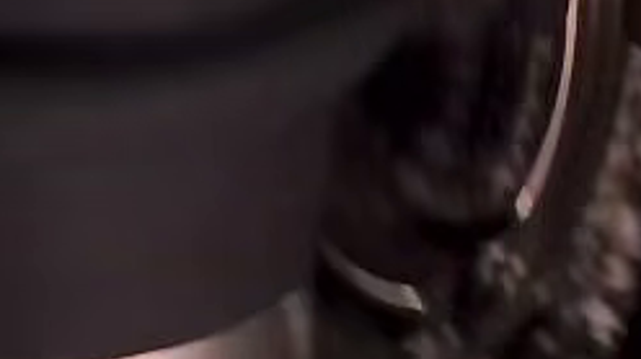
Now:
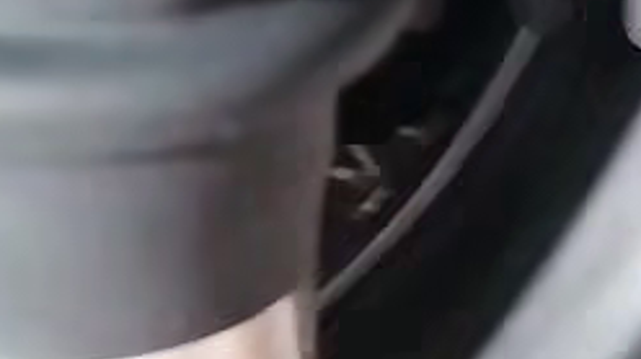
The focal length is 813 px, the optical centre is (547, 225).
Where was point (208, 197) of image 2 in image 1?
on the gripper
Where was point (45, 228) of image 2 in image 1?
moved
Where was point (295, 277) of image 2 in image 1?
on the gripper
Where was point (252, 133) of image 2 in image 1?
on the gripper
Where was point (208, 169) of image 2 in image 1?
on the gripper
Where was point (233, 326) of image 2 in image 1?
on the gripper
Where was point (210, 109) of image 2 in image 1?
on the gripper
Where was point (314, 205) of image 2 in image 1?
on the gripper
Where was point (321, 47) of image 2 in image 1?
on the gripper
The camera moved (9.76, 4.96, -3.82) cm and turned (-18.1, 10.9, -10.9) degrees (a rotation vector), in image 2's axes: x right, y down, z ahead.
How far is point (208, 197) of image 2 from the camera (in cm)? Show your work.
Match in image 1: it moves with the camera, so can't triangulate
Depth by eye ≈ 6.5 cm
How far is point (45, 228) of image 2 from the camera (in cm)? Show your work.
Match in image 1: it moved, so can't triangulate
Depth by eye ≈ 6.2 cm
